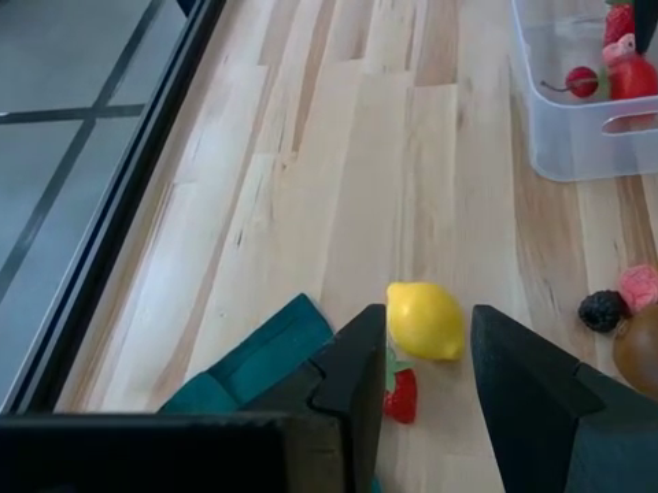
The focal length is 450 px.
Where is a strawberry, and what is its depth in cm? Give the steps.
Position in the image: (400, 395)
Edges: (399, 422), (403, 361)
Apparent size = √((403 − 399)² + (422 − 361)²) = 61 px
Physical size ≈ 3.5 cm
Depth = focal length × physical size / apparent size = 450 × 3.5 / 61 = 25.8 cm
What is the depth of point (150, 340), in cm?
32.3
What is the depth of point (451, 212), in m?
0.328
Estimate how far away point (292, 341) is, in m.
0.299
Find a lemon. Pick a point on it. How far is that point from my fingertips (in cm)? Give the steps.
Where the fingertips would meet: at (438, 328), depth ≈ 11.0 cm
Lemon: at (425, 317), depth ≈ 26.1 cm
Forward = object depth − fingertip depth = 26.1 − 11.0 = 15.1 cm
Right of the fingertips ≈ 0.7 cm
Down from the fingertips ≈ 2.0 cm
Total distance = √(forward² + right² + down²) = √(15.1² + 0.7² + 2.0²) = 15.2 cm
